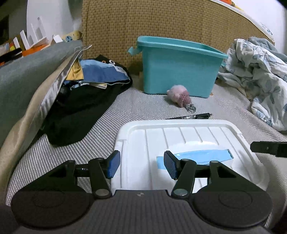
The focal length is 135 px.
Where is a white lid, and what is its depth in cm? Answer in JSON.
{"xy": [179, 137], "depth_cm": 23.1}
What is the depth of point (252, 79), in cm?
34.5
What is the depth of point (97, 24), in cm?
43.3
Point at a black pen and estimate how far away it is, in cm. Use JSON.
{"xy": [190, 117], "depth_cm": 28.9}
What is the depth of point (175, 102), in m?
0.353
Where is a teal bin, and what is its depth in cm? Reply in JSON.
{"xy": [179, 72], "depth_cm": 33.5}
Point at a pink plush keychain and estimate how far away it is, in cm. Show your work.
Pixel: (179, 96)
Opposite edges: (172, 86), (186, 104)
Span in pixels = √((186 − 172)² + (104 − 86)²) = 23 px
Physical span ≈ 5.8 cm
Distance from the camera = focal length × physical span / span in pixels = 135 × 5.8 / 23 = 34.0 cm
